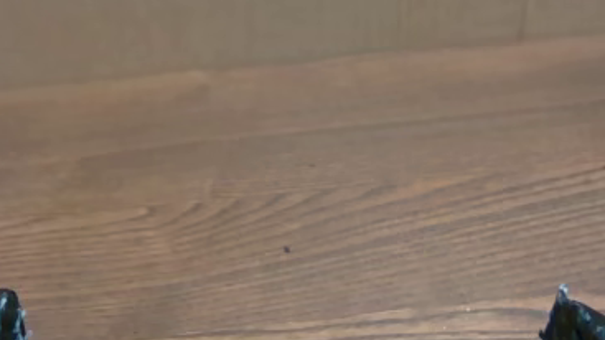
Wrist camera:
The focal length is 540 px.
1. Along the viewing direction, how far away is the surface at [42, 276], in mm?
Maybe 350 mm.
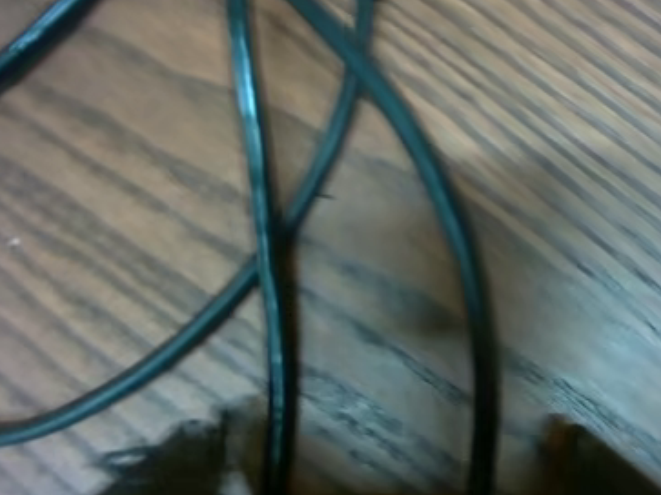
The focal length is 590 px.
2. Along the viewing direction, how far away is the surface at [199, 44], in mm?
Maybe 122 mm.
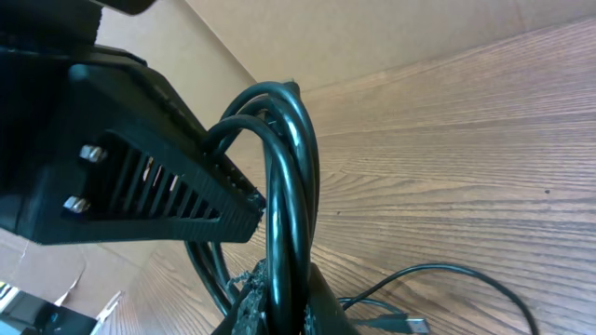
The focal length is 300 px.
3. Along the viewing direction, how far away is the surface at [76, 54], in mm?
Maybe 99 mm.
